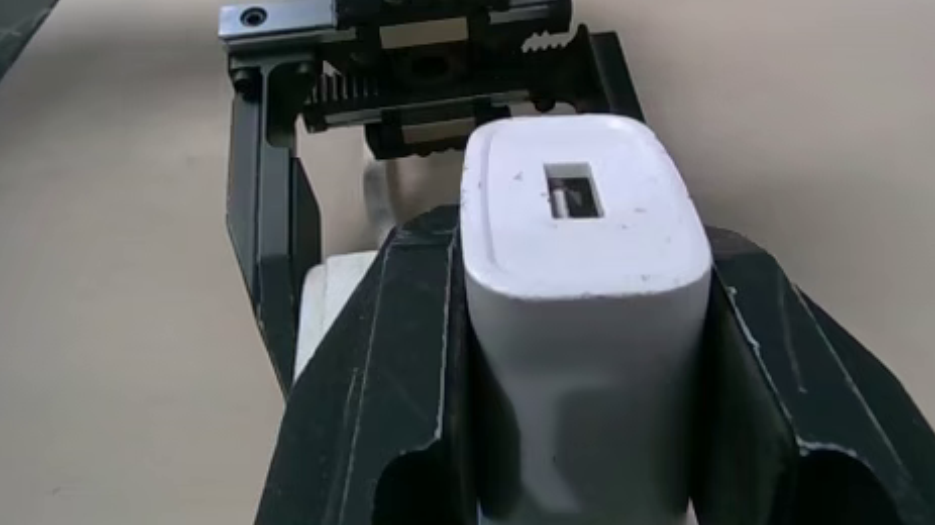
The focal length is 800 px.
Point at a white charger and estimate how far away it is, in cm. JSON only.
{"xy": [580, 320], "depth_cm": 6.6}
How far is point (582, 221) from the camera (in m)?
0.074
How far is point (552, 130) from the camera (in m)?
0.091
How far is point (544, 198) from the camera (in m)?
0.078
